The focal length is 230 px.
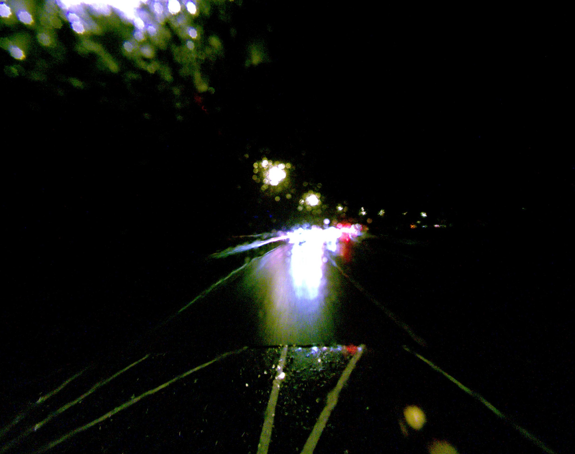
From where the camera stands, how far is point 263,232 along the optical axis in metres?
29.9

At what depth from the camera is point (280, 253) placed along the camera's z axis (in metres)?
15.7

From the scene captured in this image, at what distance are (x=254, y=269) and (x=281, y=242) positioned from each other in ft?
49.2

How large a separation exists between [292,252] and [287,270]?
21.8 feet

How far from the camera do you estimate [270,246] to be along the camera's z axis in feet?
63.8

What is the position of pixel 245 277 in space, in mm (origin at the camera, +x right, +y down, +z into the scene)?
(-1485, 1780, 8027)

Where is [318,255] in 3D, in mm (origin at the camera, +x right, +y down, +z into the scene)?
(1863, 1682, 13629)

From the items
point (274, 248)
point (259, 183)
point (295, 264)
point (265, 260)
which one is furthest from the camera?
point (259, 183)

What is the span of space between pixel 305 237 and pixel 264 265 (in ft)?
45.9

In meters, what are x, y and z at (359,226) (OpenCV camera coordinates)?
(22.71, -0.10, 72.72)

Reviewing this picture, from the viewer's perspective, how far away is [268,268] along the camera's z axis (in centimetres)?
982

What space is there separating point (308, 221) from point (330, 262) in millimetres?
13724

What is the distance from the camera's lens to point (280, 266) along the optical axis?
1014 centimetres

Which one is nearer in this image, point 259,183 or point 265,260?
point 265,260

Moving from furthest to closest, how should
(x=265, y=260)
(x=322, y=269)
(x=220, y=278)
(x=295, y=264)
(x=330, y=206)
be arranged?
(x=265, y=260)
(x=295, y=264)
(x=322, y=269)
(x=220, y=278)
(x=330, y=206)

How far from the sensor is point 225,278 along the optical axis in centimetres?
769

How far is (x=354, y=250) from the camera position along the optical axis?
15.8 m

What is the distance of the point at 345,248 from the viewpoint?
56.2ft

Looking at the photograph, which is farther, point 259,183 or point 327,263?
point 259,183

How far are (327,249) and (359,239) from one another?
10785 millimetres

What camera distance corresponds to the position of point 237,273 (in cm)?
867

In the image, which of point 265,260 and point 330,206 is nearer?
point 330,206

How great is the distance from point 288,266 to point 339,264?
2237mm
